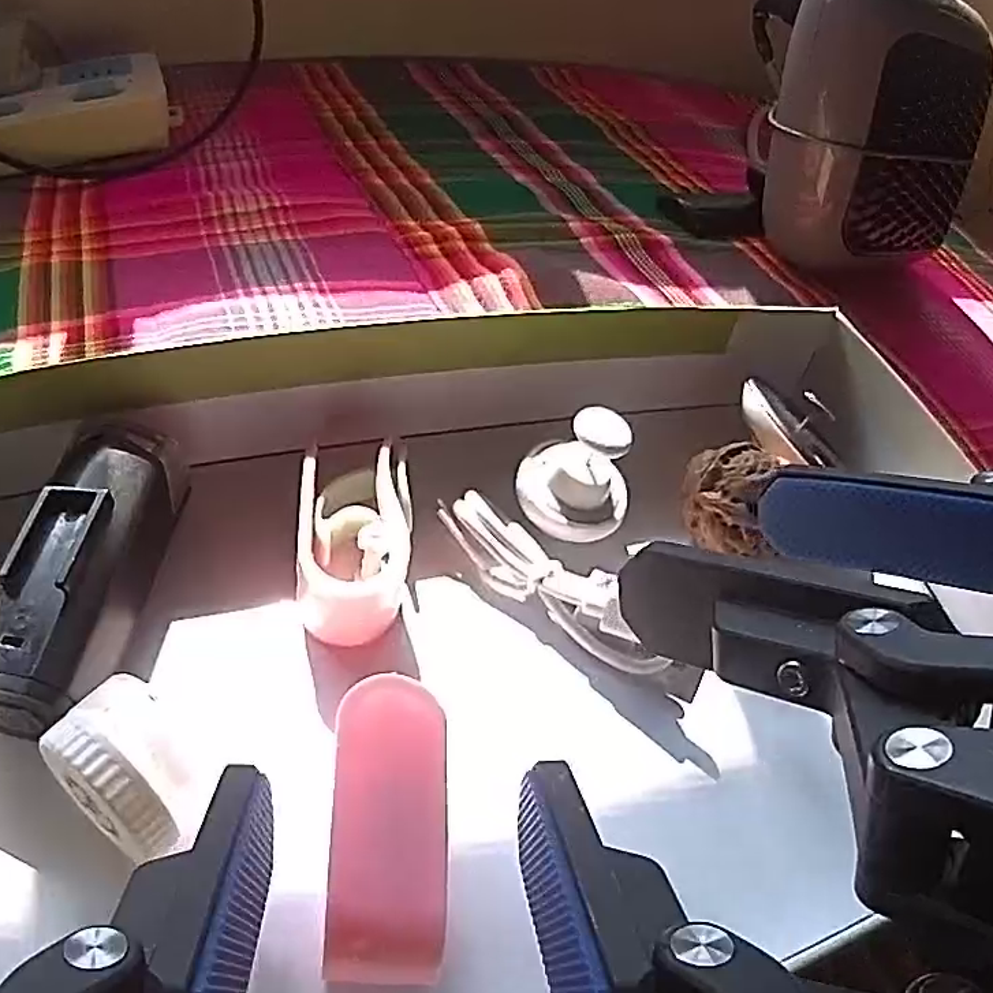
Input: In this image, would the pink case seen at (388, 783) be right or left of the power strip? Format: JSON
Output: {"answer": "right"}
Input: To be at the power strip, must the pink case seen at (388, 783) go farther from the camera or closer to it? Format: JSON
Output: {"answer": "farther"}
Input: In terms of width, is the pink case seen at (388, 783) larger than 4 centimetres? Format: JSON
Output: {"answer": false}
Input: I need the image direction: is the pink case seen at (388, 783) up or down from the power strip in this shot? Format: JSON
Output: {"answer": "down"}
